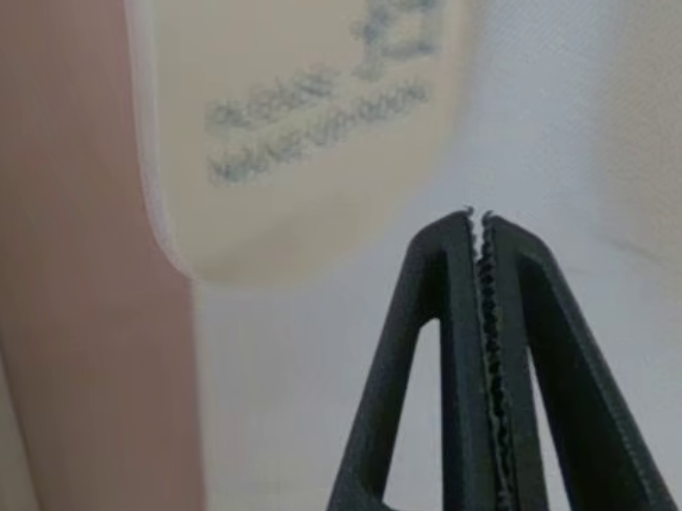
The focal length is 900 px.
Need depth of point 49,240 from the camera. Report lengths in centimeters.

Estimated at 63.0 centimeters.

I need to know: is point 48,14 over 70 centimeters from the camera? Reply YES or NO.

NO.

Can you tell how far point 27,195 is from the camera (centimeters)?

About 62.4 centimeters from the camera.

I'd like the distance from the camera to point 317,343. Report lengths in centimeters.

The camera is 36.0 centimeters from point 317,343.

